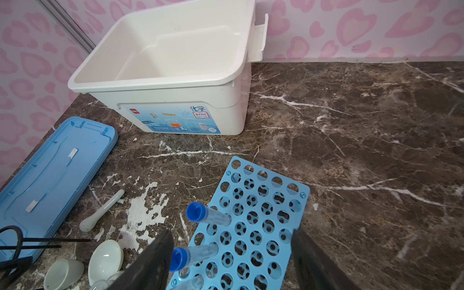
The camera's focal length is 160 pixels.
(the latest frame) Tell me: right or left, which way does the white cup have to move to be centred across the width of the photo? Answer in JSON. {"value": "right"}
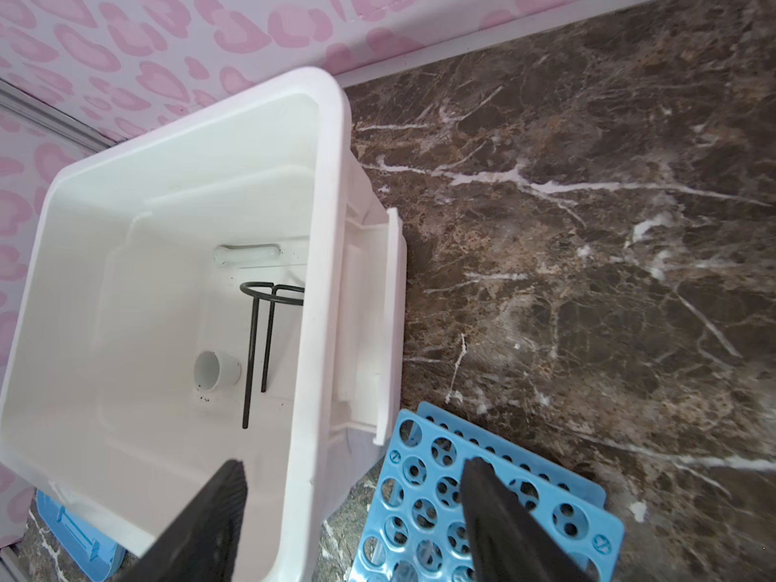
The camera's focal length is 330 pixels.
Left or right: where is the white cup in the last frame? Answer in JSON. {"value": "left"}
